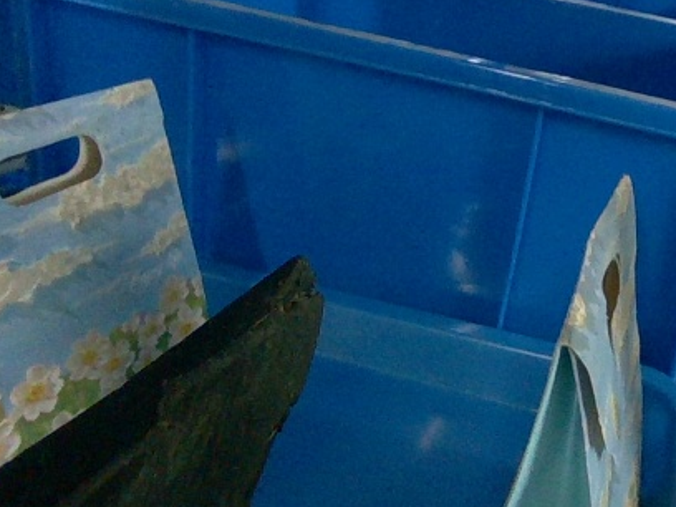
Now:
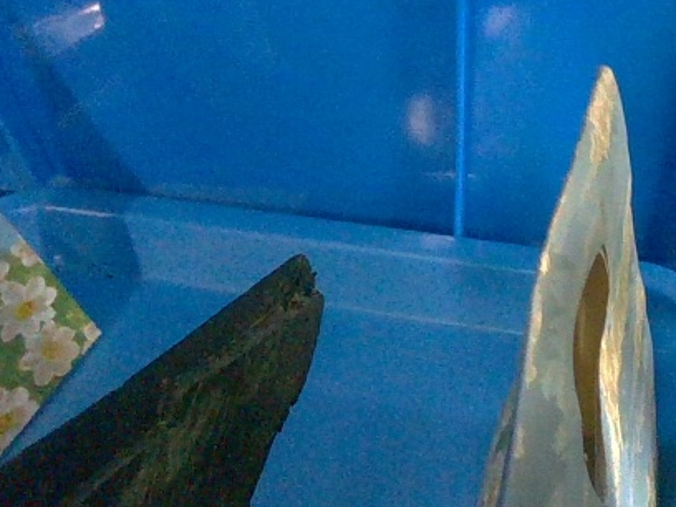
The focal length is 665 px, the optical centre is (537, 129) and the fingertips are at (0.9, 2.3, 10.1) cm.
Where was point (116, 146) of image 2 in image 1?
[258, 233]
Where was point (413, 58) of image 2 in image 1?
[490, 191]
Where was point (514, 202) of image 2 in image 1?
[547, 313]
